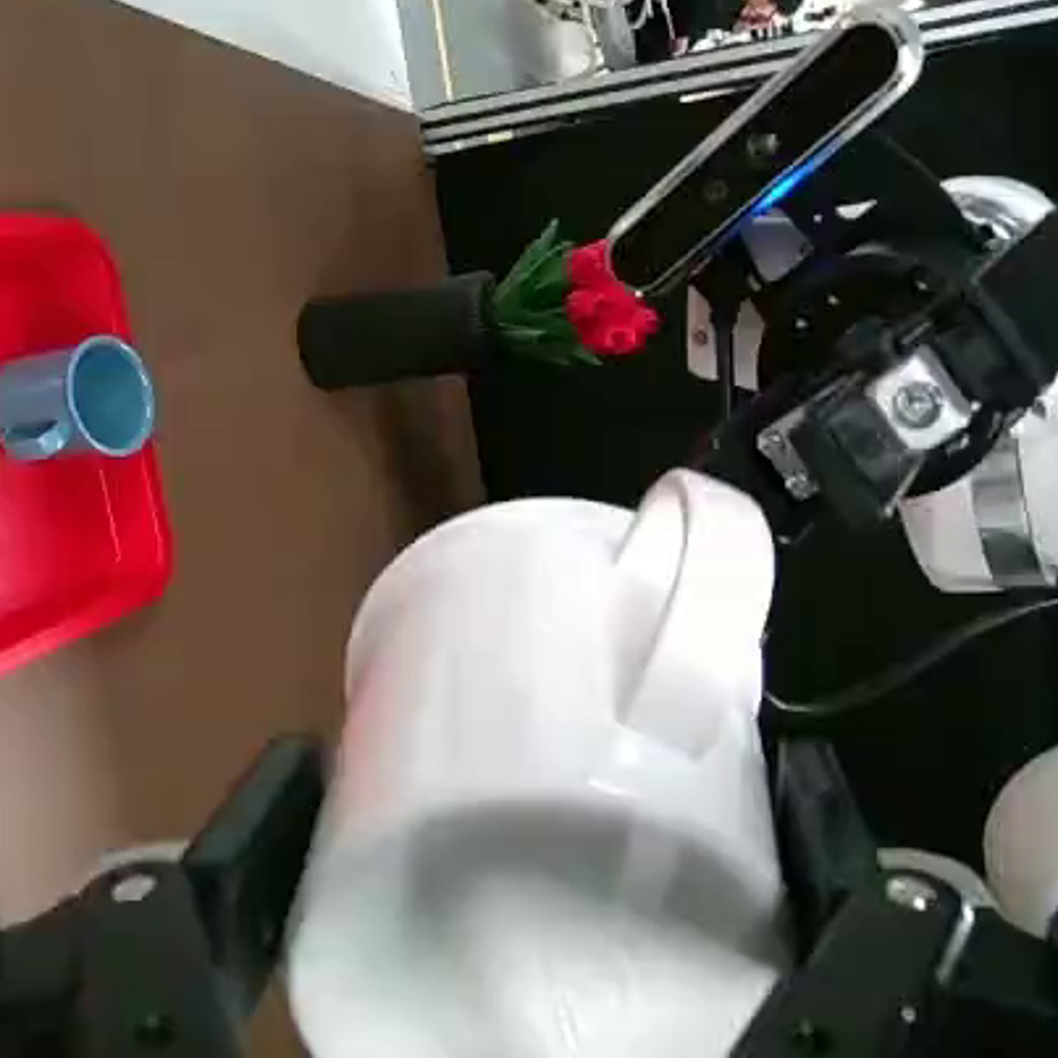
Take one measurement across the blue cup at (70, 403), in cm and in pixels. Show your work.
True span ~ 6.4 cm
Edges: (67, 349), (73, 454)
Span in pixels = sqrt((73 - 67)**2 + (454 - 349)**2) = 105 px
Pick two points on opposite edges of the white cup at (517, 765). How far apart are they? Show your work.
True span ~ 5.5 cm
Edges: (337, 765), (762, 765)
Span in pixels = 762 - 337 = 425 px
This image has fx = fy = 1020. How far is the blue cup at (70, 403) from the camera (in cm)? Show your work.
Distance from the camera = focal length * true span / span in pixels = 1020 * 6.4 / 105 = 62.2 cm
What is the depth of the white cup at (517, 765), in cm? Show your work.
Distance from the camera = focal length * true span / span in pixels = 1020 * 5.5 / 425 = 13.2 cm
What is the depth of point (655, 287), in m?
0.287
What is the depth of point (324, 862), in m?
0.120
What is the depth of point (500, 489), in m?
1.352
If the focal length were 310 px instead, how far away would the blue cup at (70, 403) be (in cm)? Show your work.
Distance from the camera = focal length * true span / span in pixels = 310 * 6.4 / 105 = 18.9 cm
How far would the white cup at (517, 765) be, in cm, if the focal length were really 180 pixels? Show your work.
Distance from the camera = focal length * true span / span in pixels = 180 * 5.5 / 425 = 2.3 cm
